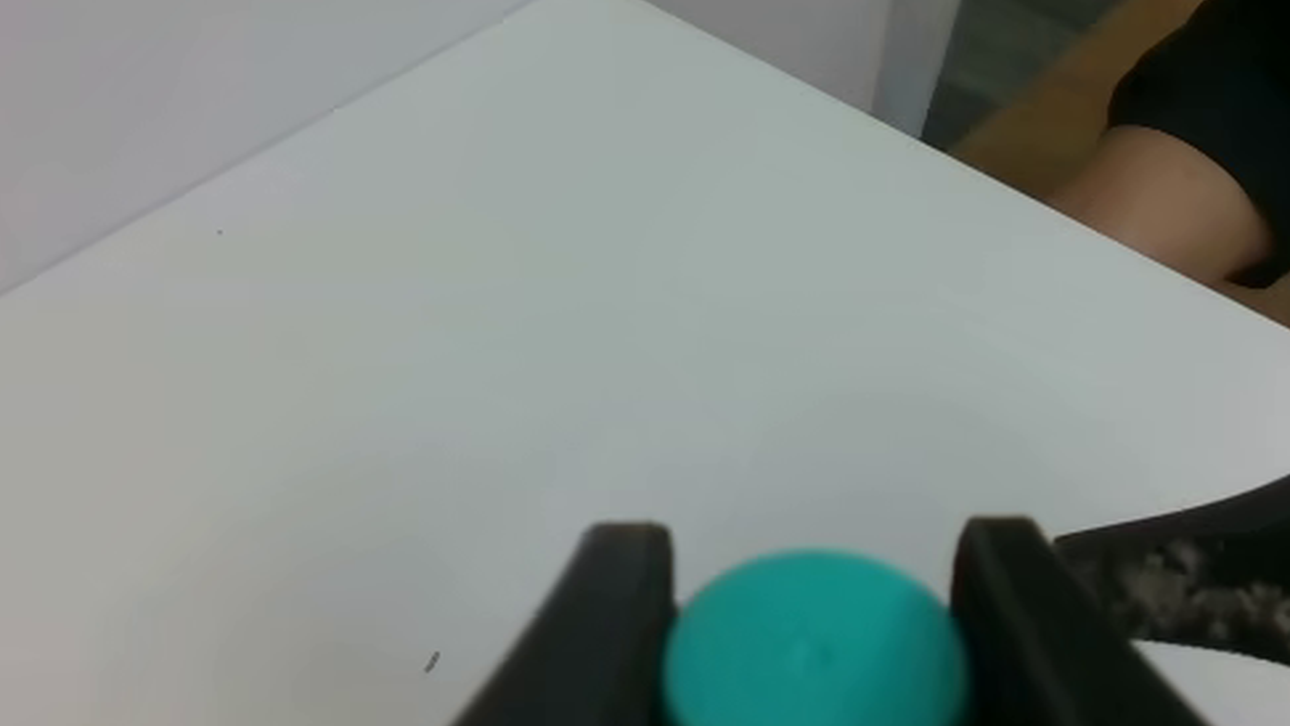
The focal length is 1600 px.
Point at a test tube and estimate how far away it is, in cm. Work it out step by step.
Pixel: (814, 700)
Edges: (666, 710), (968, 710)
Span in pixels = 968 - 666 = 302 px
Real span ~ 1.9 cm
Depth = focal length * real span / span in pixels = 1600 * 1.9 / 302 = 10.1 cm
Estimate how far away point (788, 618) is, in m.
0.106
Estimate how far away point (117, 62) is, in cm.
56.6
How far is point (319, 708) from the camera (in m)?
0.463
